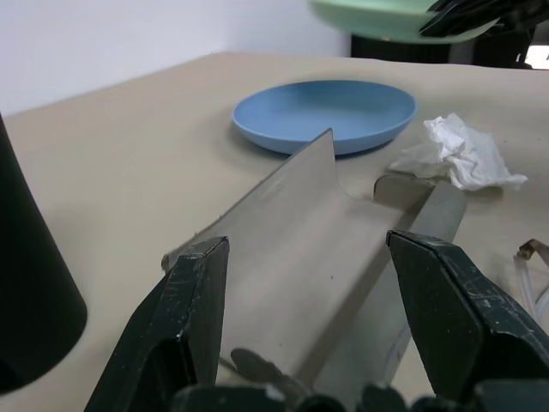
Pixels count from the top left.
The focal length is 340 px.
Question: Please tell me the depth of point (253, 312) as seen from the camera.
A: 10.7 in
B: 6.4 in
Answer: B

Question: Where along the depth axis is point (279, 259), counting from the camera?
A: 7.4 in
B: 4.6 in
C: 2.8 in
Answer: A

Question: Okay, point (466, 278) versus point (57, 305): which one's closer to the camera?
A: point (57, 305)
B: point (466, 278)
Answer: B

